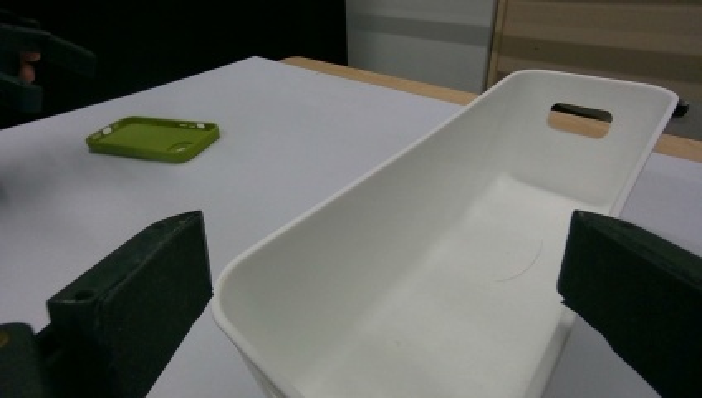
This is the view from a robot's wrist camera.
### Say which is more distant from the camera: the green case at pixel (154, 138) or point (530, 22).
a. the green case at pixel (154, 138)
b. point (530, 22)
b.

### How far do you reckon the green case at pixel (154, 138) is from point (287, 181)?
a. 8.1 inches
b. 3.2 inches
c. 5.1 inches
a.

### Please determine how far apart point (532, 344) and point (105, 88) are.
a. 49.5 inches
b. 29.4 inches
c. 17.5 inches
a.

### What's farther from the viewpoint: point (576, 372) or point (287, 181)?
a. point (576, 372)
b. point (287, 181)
b.

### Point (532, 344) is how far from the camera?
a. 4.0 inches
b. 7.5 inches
b.

